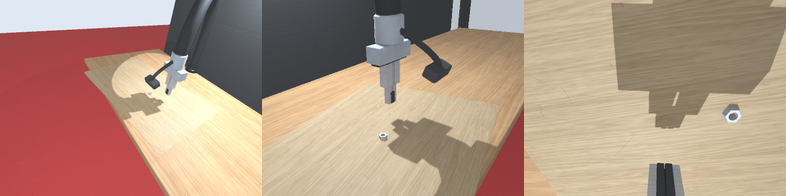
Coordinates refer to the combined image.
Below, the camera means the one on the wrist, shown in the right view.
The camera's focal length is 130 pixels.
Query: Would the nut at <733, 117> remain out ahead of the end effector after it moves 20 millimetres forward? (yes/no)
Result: Yes
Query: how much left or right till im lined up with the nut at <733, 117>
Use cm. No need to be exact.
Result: Right 9 centimetres
